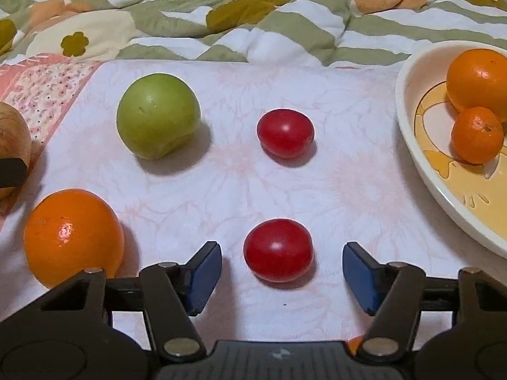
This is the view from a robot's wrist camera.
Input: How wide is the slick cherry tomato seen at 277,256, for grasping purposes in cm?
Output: Roughly 3.3 cm
